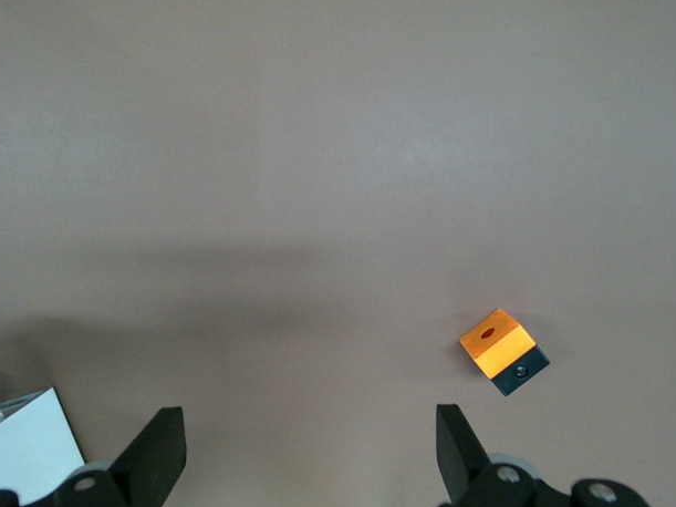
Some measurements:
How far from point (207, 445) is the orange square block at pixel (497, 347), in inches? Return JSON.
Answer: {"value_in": 17.3}
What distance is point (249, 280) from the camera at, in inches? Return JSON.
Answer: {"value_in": 23.2}
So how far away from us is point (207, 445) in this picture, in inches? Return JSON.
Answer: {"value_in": 24.9}
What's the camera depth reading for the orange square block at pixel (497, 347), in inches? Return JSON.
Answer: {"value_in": 20.6}
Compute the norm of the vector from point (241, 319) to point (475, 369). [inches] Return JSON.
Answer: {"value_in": 13.3}
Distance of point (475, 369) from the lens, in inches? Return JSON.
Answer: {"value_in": 23.8}
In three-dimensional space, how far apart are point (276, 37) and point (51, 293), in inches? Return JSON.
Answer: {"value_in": 18.4}
